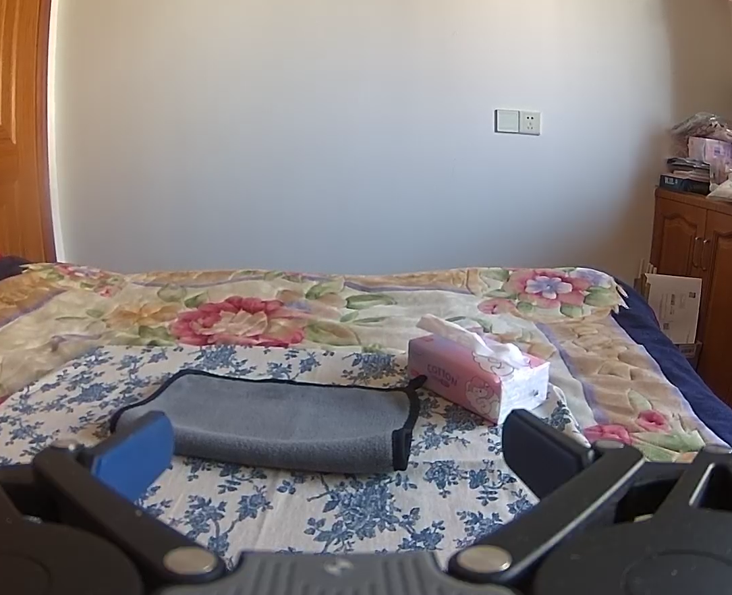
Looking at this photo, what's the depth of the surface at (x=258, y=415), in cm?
51.8
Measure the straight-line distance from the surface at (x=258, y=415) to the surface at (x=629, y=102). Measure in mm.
1821
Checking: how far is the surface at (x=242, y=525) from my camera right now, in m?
0.357
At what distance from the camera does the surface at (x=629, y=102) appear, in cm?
163.5
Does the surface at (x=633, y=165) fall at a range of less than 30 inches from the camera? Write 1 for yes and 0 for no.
0
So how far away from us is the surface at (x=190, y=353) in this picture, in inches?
27.7
